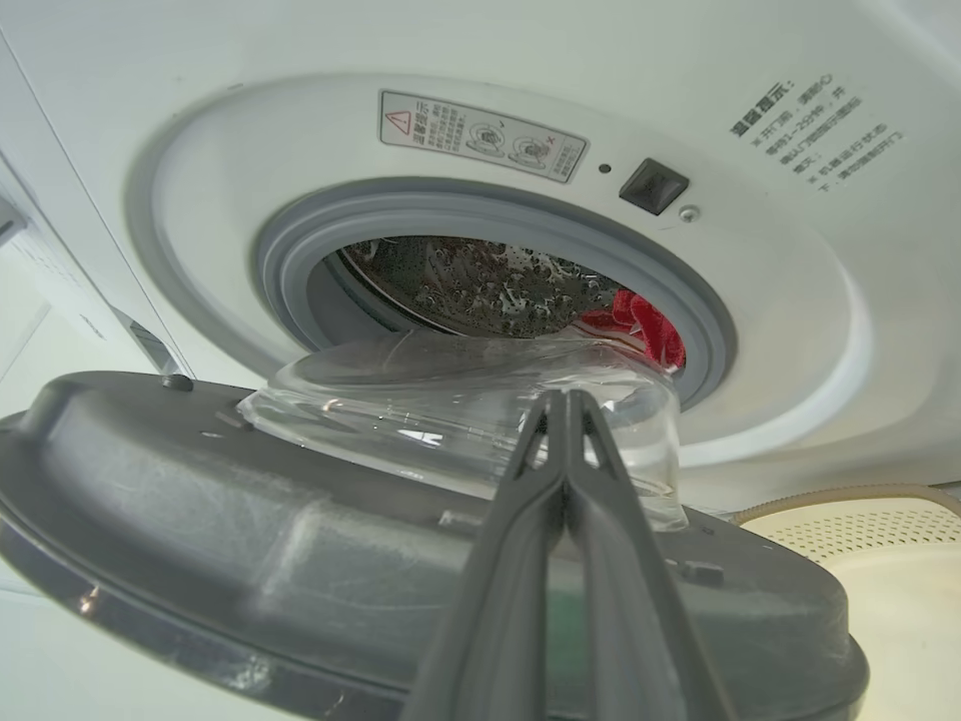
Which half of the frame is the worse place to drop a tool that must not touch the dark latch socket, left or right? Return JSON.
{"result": "right"}

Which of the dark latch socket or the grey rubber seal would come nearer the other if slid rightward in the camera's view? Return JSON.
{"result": "the grey rubber seal"}

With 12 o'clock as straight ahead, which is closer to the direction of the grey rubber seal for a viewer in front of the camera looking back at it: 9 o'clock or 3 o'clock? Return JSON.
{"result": "3 o'clock"}

